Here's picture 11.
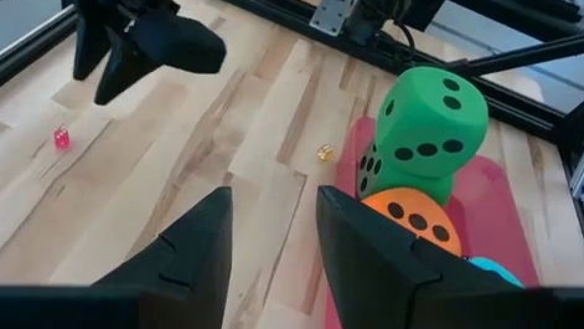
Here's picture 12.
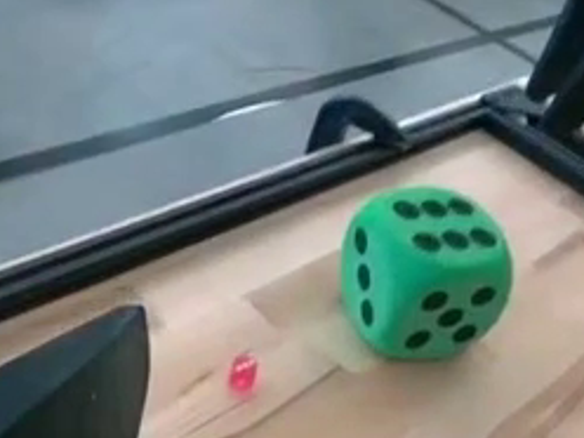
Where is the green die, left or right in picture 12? Right
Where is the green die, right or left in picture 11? Right
